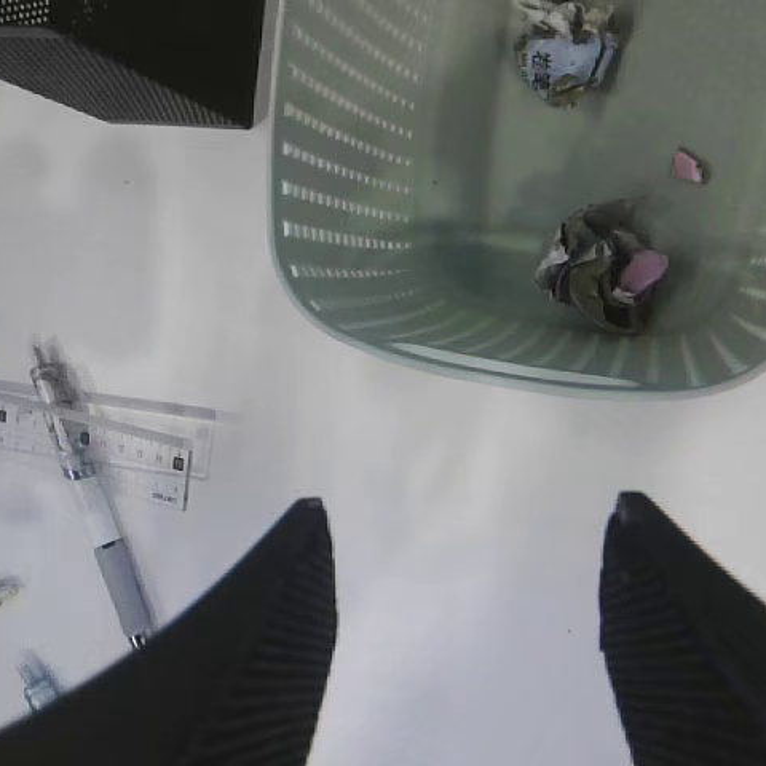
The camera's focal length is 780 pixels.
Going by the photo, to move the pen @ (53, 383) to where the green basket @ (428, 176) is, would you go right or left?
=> right
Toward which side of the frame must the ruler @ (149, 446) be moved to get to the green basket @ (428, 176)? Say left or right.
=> right
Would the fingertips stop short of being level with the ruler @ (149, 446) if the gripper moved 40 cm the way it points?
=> Nope.
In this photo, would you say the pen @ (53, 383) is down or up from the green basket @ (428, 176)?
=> down
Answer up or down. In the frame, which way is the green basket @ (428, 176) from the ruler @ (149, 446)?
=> up
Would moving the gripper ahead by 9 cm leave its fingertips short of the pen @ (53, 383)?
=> Yep.
